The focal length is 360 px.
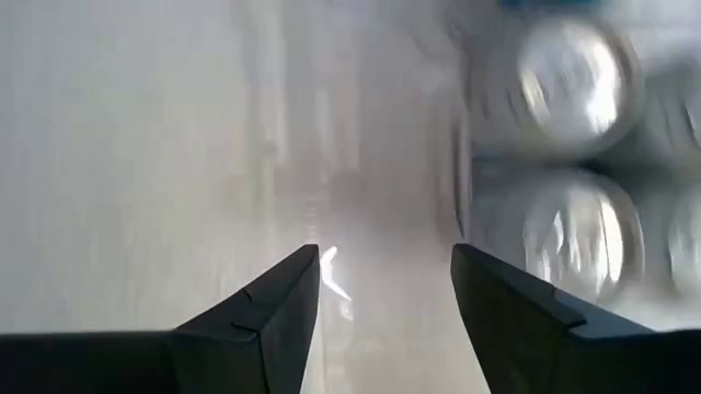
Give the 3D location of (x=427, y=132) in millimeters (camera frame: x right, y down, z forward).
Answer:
(56, -51, 280)

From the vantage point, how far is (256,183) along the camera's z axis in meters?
0.279

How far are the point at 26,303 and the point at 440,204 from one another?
34.0cm

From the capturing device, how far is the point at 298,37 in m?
0.275

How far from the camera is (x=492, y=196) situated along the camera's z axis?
26.2cm

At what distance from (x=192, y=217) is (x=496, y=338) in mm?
257

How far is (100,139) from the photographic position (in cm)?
27.6

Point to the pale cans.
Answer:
(575, 234)

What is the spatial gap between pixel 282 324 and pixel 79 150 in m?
0.297

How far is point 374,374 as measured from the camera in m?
0.289

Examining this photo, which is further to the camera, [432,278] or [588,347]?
[432,278]

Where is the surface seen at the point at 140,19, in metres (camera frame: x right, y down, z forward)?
(-0.168, -0.139, 0.273)

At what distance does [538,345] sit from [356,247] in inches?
8.73

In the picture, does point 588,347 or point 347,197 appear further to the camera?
point 347,197

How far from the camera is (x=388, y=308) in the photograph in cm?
28.6

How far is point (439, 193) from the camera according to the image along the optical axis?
0.925 ft

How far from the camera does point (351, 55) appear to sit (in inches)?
10.88

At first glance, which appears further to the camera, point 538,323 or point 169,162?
point 169,162
